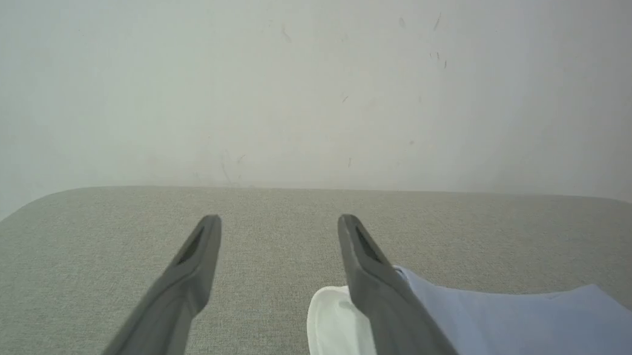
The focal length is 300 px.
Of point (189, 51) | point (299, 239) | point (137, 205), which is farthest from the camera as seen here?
point (189, 51)

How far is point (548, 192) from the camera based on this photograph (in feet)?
2.455

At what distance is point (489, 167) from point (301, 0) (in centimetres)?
53.0

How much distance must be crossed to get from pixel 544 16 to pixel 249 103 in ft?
1.840

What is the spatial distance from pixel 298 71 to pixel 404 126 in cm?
24.2

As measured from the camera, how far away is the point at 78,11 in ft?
1.449

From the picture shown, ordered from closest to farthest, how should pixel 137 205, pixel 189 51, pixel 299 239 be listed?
1. pixel 299 239
2. pixel 137 205
3. pixel 189 51

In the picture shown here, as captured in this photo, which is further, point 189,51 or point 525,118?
point 525,118

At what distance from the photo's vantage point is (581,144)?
69.9 cm

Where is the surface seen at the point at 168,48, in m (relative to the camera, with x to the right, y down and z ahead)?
(-0.255, -0.224, 0.492)

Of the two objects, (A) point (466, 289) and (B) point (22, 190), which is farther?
(B) point (22, 190)

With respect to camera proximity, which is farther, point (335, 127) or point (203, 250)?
point (335, 127)

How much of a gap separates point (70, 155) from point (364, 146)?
0.604 meters

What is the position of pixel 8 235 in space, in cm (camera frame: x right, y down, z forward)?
(-37.2, 7.1, 31.6)

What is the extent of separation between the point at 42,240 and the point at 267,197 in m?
0.274

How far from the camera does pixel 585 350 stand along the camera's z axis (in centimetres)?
23.3

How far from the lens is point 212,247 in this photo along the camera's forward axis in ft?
0.289

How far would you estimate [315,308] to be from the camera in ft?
0.773

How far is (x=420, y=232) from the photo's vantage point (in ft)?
1.183

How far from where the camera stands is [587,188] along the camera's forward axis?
0.755 meters

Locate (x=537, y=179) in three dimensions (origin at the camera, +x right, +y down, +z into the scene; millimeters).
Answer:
(516, 5, 728)

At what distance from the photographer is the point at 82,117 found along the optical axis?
526 millimetres

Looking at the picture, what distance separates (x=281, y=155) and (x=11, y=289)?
45.5cm
